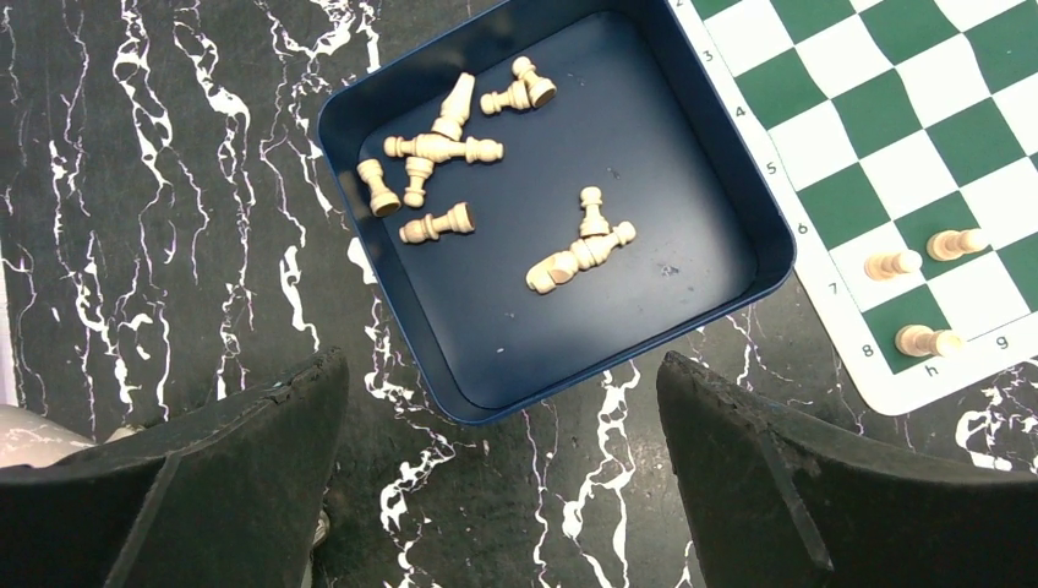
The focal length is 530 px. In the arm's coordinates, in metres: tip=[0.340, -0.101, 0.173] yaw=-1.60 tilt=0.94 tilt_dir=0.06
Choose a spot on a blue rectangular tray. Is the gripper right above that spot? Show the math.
Blue rectangular tray: at (632, 134)
Where the gripper would land: (536, 346)
Gap right in the image: about 0.055 m
Gap up in the image: about 0.121 m
Image right, in the arm's axes = (cos(yaw), sin(yaw)) = (cos(-1.60), sin(-1.60)) = (-0.029, -1.000)
Image up, in the arm's axes = (-sin(yaw), cos(yaw)) = (1.000, -0.029)
Move = gap right * image right + gap up * image up = 0.055 * (-0.029, -1.000) + 0.121 * (1.000, -0.029) = (0.119, -0.059) m
New position = tip + move = (0.340, -0.101) + (0.119, -0.059) = (0.459, -0.160) m
Length of the move = sqrt(0.119^2 + (-0.059)^2) = 0.133 m
Lined up (within 0.02 m)? 0.133 >= 0.02, so no
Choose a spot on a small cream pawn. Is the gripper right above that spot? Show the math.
Small cream pawn: at (383, 202)
Where the gripper would land: (536, 346)
Gap right in the image: about -0.085 m
Gap up in the image: about 0.081 m
Image right, in the arm's axes = (cos(yaw), sin(yaw)) = (cos(-1.60), sin(-1.60)) = (-0.029, -1.000)
Image up, in the arm's axes = (-sin(yaw), cos(yaw)) = (1.000, -0.029)
Move = gap right * image right + gap up * image up = -0.085 * (-0.029, -1.000) + 0.081 * (1.000, -0.029) = (0.083, 0.083) m
New position = tip + move = (0.340, -0.101) + (0.083, 0.083) = (0.423, -0.018) m
Length of the move = sqrt(0.083^2 + 0.083^2) = 0.117 m
Lined up (within 0.02 m)? 0.117 >= 0.02, so no
